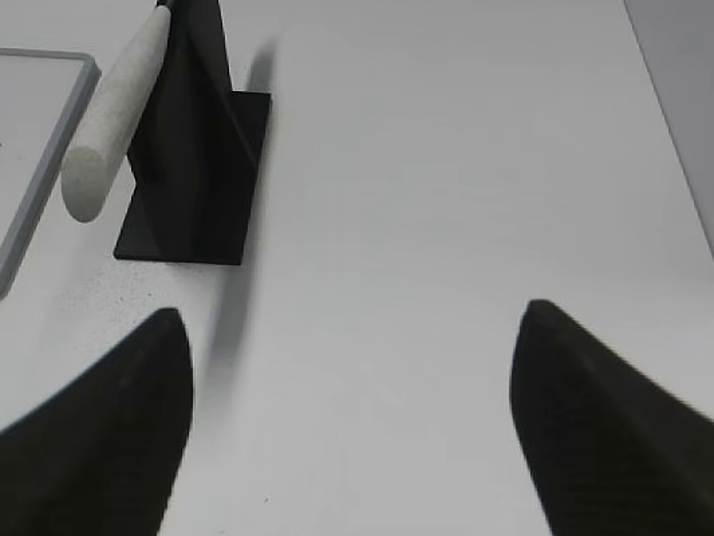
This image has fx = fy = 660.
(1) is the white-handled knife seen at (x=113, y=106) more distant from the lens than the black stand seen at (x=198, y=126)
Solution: No.
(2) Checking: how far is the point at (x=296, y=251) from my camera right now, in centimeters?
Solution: 41.8 cm.
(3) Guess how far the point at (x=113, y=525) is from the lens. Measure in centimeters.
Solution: 8.7 cm.
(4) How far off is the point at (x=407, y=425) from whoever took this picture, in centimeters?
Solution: 35.8 cm.
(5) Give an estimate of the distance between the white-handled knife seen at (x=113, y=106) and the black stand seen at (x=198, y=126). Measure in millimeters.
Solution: 115 mm.
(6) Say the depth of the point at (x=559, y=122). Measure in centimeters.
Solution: 49.0 cm.
